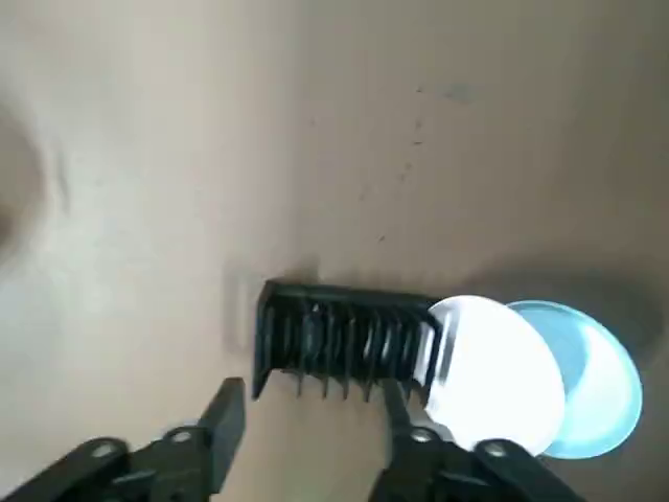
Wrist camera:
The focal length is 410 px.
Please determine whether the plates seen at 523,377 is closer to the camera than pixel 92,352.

Yes

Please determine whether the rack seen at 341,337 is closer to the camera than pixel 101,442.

No

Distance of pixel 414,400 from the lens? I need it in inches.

22.1 in

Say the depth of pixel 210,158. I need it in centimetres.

46.8 cm

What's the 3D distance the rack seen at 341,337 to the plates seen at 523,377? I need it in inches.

8.2 in

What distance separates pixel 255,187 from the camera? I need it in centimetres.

47.8 cm

